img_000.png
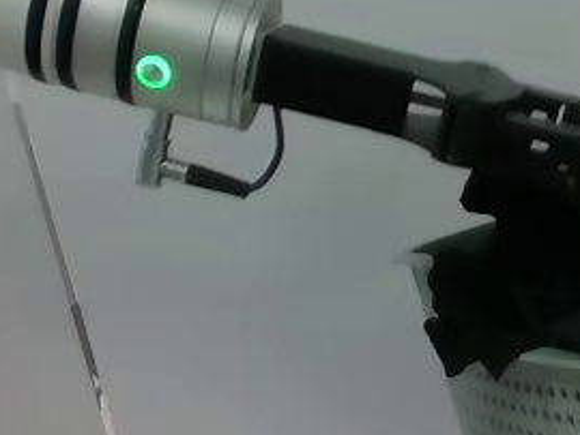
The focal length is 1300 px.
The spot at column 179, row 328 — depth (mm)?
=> 781
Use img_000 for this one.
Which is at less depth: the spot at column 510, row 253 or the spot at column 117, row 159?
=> spot at column 510, row 253
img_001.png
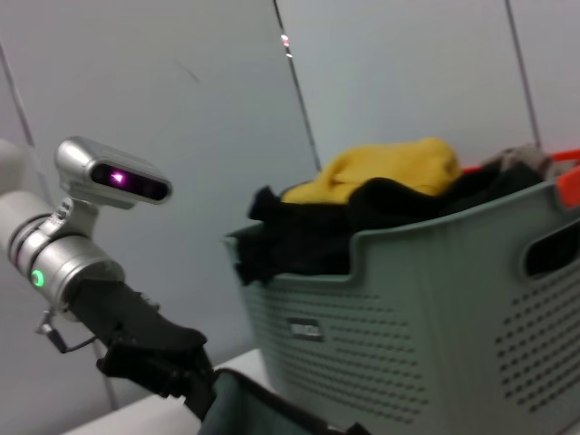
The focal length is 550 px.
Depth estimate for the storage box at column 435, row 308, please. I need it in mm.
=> 386
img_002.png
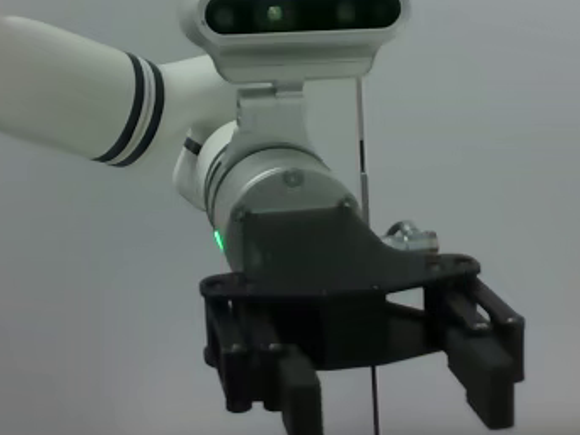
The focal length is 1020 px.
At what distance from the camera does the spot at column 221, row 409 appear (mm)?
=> 763
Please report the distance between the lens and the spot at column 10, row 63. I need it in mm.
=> 390
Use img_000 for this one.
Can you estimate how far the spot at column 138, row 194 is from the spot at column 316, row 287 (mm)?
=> 122
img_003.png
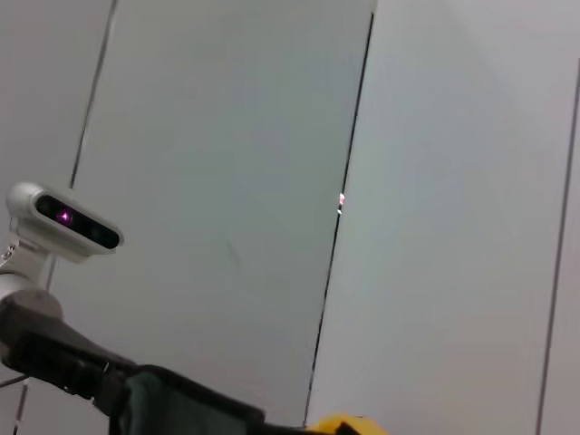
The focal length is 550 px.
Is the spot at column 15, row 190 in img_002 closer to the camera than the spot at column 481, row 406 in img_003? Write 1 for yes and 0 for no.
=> 0
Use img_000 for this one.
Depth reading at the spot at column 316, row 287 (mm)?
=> 798
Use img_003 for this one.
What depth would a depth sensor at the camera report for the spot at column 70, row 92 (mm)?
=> 701
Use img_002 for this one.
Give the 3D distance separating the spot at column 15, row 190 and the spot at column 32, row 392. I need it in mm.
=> 148
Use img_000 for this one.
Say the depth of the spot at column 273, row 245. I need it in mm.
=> 791
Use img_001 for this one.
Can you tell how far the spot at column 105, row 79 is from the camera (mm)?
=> 738
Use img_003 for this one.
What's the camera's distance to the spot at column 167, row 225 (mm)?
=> 748
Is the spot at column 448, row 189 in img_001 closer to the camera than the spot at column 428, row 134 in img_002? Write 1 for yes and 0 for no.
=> 1
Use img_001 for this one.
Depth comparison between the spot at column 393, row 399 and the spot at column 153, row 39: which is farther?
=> spot at column 153, row 39
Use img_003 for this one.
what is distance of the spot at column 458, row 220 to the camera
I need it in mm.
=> 674
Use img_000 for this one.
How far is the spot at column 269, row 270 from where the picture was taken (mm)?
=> 791
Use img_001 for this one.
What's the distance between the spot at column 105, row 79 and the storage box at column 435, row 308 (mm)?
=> 556
